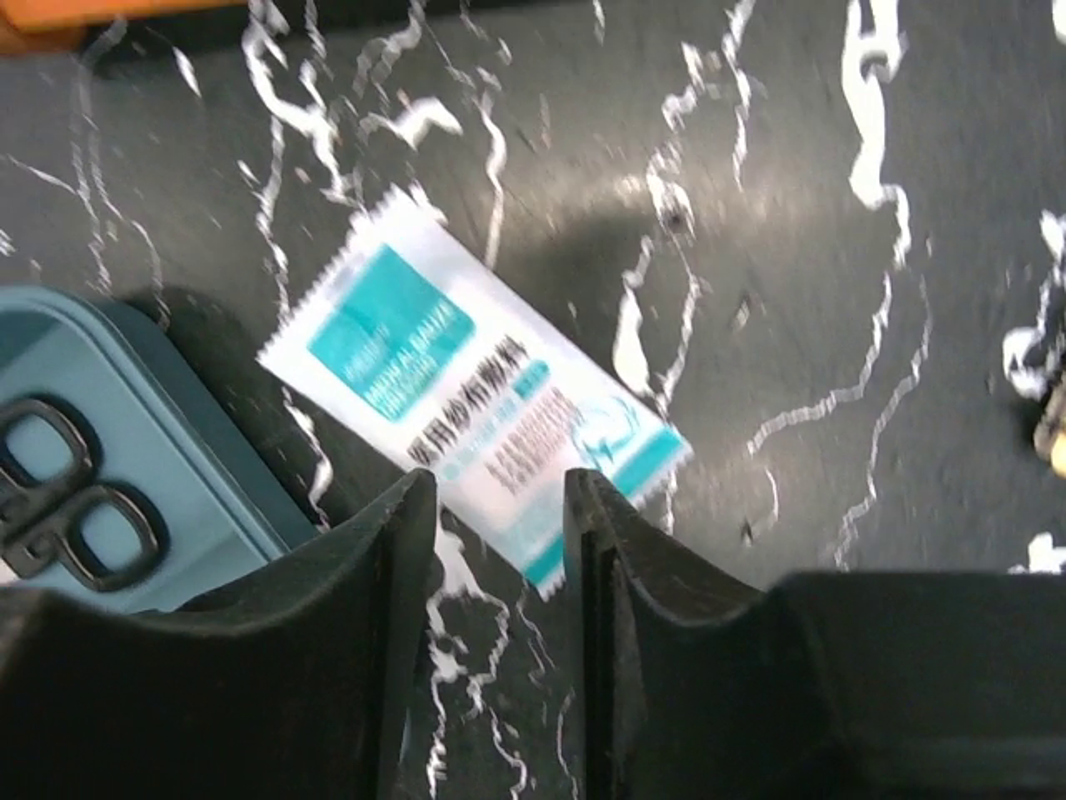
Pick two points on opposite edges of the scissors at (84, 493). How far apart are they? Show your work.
Actual span ~ 5.0 cm
Opposite edges: (84, 420), (84, 584)
Span in pixels = 584 - 420 = 164 px
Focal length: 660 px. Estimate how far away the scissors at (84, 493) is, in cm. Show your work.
Distance from the camera = focal length * actual span / span in pixels = 660 * 5.0 / 164 = 20.1 cm
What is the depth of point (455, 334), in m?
0.172
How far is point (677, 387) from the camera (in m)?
0.173
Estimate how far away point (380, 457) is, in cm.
18.3
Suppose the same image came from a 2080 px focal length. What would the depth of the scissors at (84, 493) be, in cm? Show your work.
Distance from the camera = focal length * actual span / span in pixels = 2080 * 5.0 / 164 = 63.4 cm
